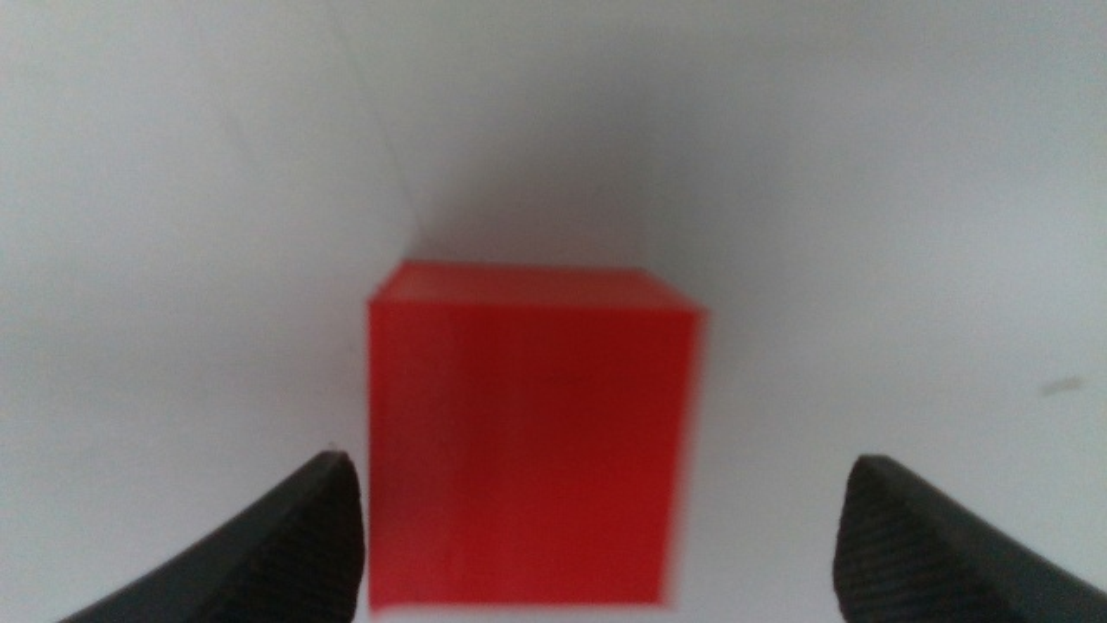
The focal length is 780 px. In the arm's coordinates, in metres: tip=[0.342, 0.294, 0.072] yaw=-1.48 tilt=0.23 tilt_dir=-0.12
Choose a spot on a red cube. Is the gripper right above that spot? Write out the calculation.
Red cube: at (531, 440)
Where the gripper would land: (588, 485)
Error right in the image ≈ -0.010 m
Error up in the image ≈ 0.008 m
Image right, in the arm's axes = (cos(yaw), sin(yaw)) = (cos(-1.48), sin(-1.48)) = (0.091, -0.996)
Image up, in the arm's axes = (-sin(yaw), cos(yaw)) = (0.996, 0.091)
Move = error right · image right + error up · image up = -0.010 · (0.091, -0.996) + 0.008 · (0.996, 0.091) = (0.007, 0.011) m
Target = tip + move = (0.342, 0.294) + (0.007, 0.011) = (0.349, 0.305) m
Distance to move = √(0.007² + 0.011²) = 0.013 m
Lined up (within 0.02 m)? 0.013 < 0.02, so yes
